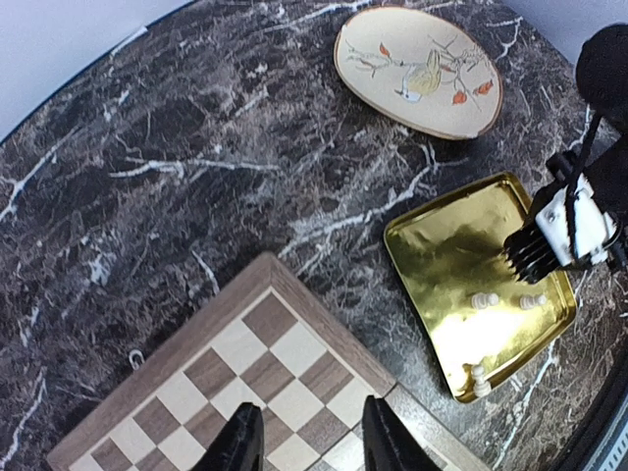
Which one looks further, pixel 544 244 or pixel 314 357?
pixel 314 357

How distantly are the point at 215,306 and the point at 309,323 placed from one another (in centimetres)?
7.1

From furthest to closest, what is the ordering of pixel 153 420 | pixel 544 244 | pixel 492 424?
1. pixel 492 424
2. pixel 153 420
3. pixel 544 244

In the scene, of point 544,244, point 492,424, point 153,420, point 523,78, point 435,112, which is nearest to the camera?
point 544,244

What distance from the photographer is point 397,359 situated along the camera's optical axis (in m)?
0.262

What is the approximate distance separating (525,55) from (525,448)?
0.512m

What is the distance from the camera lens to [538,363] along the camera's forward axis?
0.263m

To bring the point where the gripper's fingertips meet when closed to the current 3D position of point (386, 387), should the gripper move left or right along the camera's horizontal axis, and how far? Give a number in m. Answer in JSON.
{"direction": "right", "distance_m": 0.058}

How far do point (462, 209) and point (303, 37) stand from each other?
0.861ft

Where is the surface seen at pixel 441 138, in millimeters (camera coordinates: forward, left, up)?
(321, -141, 101)

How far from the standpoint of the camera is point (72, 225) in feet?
0.906

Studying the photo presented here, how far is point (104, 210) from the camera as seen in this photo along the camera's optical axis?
28.2 centimetres

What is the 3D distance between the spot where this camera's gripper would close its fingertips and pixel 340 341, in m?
0.151

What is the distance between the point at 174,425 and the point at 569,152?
379 millimetres

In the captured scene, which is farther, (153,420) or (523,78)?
(523,78)

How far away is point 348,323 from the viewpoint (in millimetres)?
268

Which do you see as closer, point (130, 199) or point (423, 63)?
point (130, 199)

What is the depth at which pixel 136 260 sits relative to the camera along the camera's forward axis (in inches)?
10.71

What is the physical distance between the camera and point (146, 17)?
0.354 metres

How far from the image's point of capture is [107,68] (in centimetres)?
32.8

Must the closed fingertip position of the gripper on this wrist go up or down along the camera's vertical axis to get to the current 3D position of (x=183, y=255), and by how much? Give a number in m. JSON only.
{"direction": "up", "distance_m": 0.038}

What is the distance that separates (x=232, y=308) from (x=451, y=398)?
20.4 centimetres

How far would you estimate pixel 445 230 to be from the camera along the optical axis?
291 mm

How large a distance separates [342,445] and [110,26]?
0.523 metres

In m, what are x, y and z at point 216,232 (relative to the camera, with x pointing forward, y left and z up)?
(0.283, 0.077, 0.004)

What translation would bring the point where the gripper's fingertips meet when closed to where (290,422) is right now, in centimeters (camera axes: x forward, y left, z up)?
(12.9, 1.3, -8.2)

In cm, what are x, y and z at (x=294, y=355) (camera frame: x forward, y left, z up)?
(23.5, 0.8, -8.7)
